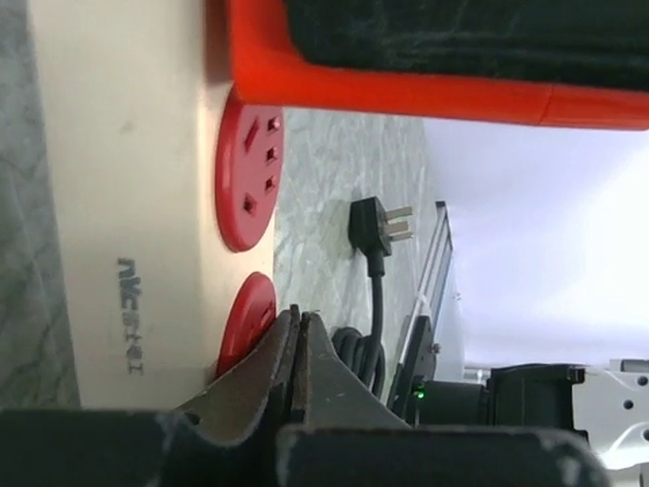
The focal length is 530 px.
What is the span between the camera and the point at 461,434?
33 mm

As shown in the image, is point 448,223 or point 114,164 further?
point 448,223

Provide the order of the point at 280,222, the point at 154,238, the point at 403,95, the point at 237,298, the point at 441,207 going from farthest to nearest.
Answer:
the point at 441,207 > the point at 280,222 > the point at 237,298 > the point at 154,238 > the point at 403,95

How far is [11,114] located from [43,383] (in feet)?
0.226

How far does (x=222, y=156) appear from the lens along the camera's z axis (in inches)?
3.58

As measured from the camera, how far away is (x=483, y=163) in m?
0.625

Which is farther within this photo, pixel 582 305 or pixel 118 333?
pixel 582 305

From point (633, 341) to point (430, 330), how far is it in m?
0.360

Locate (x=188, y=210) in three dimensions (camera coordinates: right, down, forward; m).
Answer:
(-0.023, -0.006, 0.089)

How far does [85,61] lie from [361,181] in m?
0.304

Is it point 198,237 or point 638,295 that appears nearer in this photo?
point 198,237

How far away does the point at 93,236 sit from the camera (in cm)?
8.9

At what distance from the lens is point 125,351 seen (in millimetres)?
97

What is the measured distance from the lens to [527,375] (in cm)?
40.8

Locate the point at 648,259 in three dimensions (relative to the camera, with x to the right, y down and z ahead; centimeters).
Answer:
(39.1, 1.9, 63.6)

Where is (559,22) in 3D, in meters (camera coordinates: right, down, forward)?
(0.025, -0.024, 0.057)

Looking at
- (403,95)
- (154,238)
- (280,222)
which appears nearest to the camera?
(403,95)

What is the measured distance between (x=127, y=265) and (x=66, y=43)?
36mm

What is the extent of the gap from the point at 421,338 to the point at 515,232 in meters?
0.245

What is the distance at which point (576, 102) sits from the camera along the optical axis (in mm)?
68

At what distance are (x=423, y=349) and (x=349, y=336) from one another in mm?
209

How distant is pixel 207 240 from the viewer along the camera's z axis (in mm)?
93

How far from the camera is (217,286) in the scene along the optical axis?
0.330 feet
